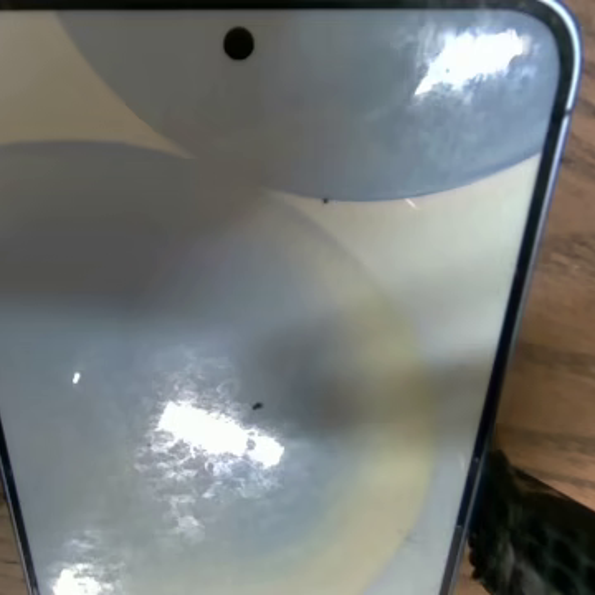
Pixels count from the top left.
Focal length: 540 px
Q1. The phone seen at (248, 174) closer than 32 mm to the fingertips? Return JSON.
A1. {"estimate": false}

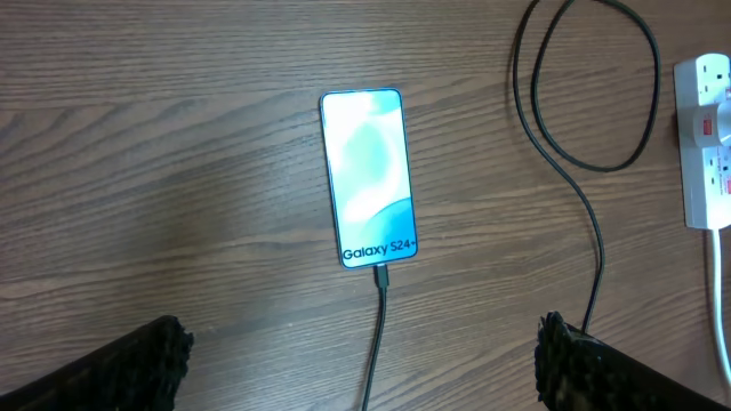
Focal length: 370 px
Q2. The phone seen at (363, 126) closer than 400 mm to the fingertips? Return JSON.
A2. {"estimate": true}

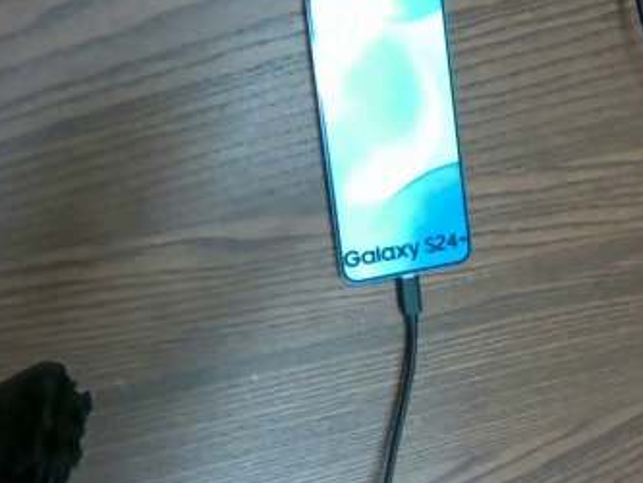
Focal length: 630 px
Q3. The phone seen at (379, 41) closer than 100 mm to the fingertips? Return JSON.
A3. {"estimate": false}

